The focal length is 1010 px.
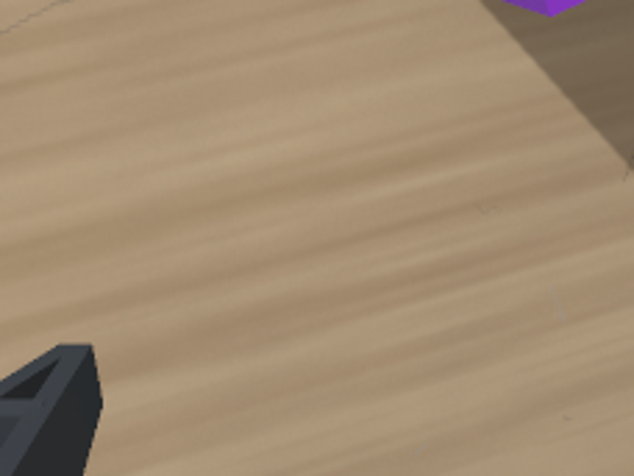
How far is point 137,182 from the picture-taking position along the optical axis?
17.2 cm

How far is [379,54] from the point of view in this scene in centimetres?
17.3

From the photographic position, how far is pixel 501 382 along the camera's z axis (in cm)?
20.3

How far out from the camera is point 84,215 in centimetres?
17.2

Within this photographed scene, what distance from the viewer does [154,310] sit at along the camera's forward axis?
18.1cm

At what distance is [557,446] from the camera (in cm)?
21.2

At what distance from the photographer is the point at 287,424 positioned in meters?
0.195
